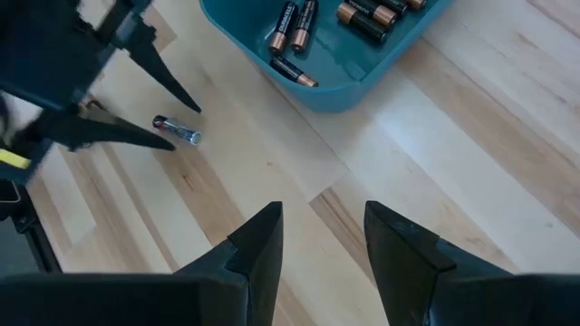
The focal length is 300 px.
By how much should the gripper move forward to bring its tips level with the dark battery located at (x=349, y=14)?
[A] 18.8 cm
[B] 9.2 cm
[A] 18.8 cm
Question for the scene: gripper goes 9 cm ahead in its facing direction — is the copper-topped battery located at (x=288, y=14) still beyond it?
[A] Yes
[B] No
[A] Yes
The blue bin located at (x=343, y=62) is on the left or the right of the end effector?
[A] right
[B] left
[A] right
How far past the fingertips, in the pointing direction, is the blue bin?
[A] 18.0 cm
[B] 37.2 cm
[A] 18.0 cm
pointing at the dark battery located at (x=349, y=14): required horizontal and vertical move
[A] right 3.7 cm; down 9.0 cm
[B] left 3.7 cm; down 9.0 cm
[C] right 3.7 cm; up 9.0 cm
[D] left 3.7 cm; up 9.0 cm
[C] right 3.7 cm; up 9.0 cm
Would you say the copper-topped battery located at (x=288, y=14) is left or right of the gripper?
[A] left
[B] right
[A] left
Going by the picture from the wrist, should the gripper shift up or shift down to point at the blue bin?
[A] down
[B] up
[B] up
